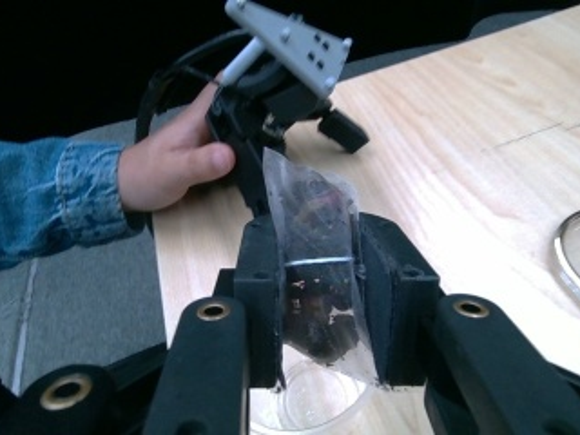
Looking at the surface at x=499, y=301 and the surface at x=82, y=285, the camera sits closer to the surface at x=499, y=301.
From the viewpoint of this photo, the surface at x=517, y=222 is 0.278 meters away.
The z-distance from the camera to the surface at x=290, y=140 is 0.367 meters.
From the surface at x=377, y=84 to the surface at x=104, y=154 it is 0.270 meters.
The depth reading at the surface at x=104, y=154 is 0.286 meters.
